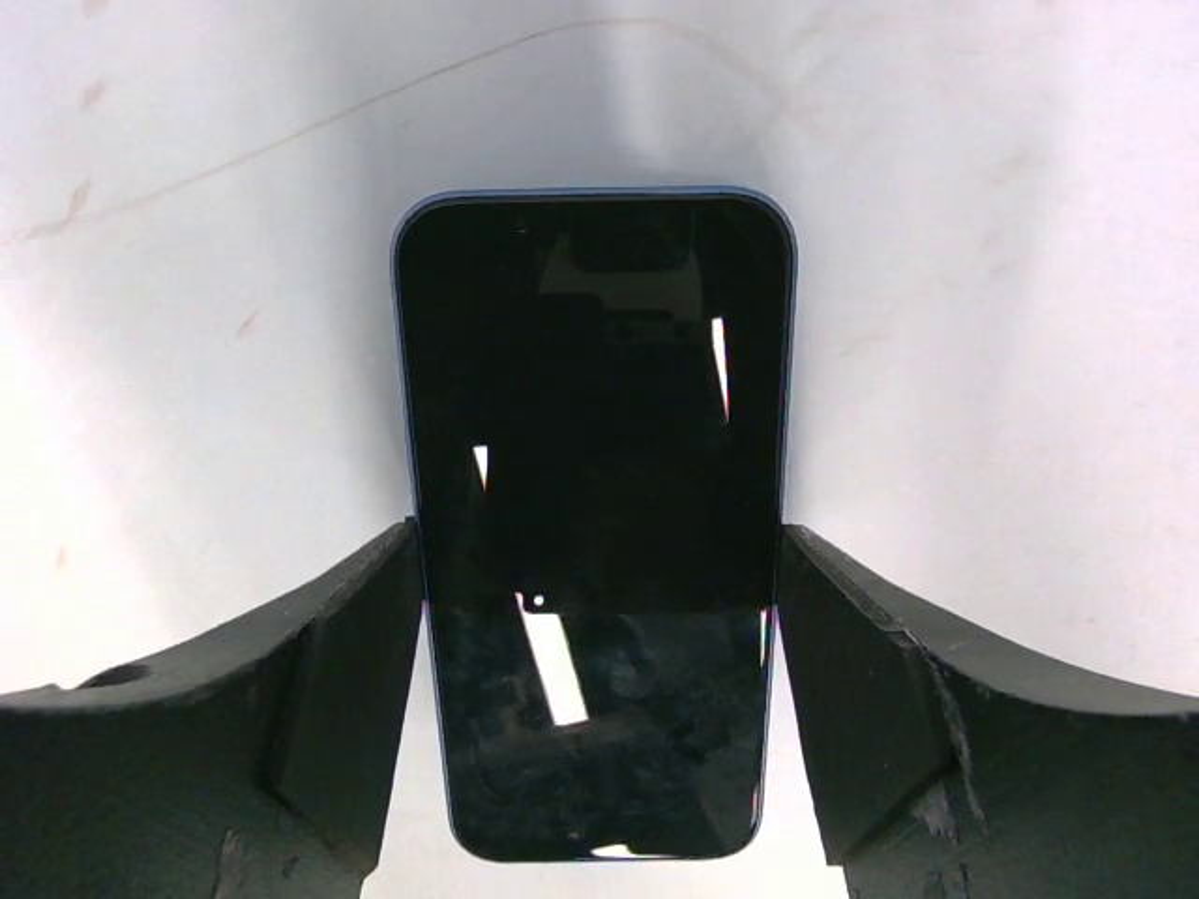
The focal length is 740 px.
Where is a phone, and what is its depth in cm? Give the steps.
Position in the image: (592, 341)
Edge pixels: (420, 530), (778, 524)
Size in pixels = √((778 − 420)² + (530 − 524)²) = 358 px
Real size ≈ 7.0 cm
Depth = focal length × real size ÷ size in pixels = 740 × 7.0 ÷ 358 = 14.5 cm
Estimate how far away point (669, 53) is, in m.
0.127
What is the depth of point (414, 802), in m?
0.195
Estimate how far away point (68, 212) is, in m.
0.142
